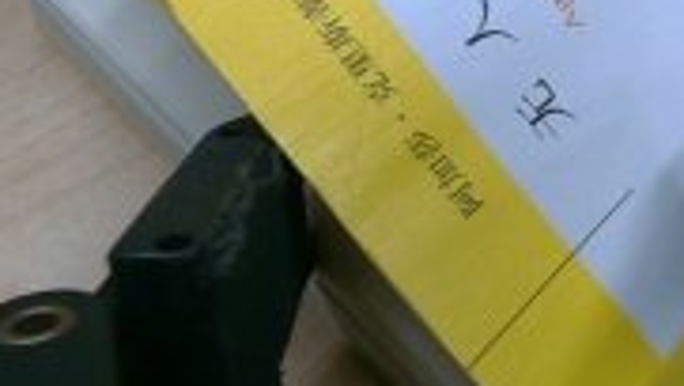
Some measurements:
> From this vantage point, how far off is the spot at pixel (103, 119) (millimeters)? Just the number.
136
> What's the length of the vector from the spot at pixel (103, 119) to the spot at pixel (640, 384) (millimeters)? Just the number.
90
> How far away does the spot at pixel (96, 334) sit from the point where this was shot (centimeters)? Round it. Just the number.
7
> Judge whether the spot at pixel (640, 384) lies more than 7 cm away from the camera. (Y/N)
Y
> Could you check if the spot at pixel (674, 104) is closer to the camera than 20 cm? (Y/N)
Y
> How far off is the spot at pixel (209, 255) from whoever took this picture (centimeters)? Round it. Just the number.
7
